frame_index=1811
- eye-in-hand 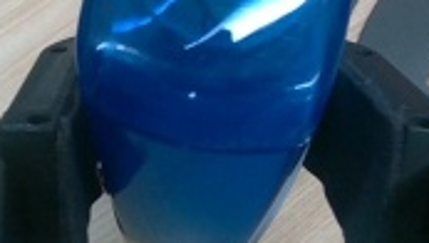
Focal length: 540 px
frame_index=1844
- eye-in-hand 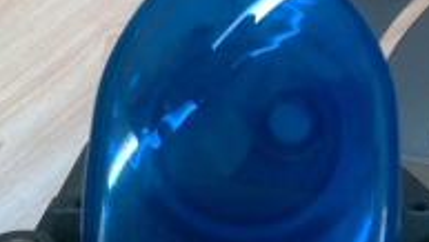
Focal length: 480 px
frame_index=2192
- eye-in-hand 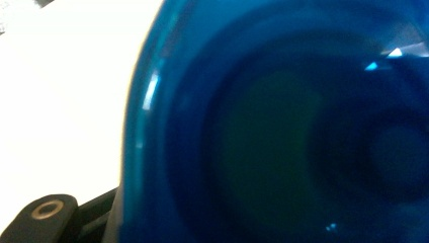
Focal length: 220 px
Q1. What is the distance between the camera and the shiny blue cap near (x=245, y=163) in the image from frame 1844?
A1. 7.5cm

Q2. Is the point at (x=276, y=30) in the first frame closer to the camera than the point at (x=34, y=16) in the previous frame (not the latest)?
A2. Yes

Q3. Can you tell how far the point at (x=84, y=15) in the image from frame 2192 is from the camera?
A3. 23.0cm

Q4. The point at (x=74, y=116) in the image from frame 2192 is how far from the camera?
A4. 20.1cm

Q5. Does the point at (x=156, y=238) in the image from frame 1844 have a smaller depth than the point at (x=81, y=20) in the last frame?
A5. Yes

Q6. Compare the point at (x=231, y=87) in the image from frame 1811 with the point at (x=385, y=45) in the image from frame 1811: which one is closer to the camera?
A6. The point at (x=231, y=87) in the image from frame 1811

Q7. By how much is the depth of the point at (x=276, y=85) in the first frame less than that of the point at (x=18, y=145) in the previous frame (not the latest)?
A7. 14.1cm

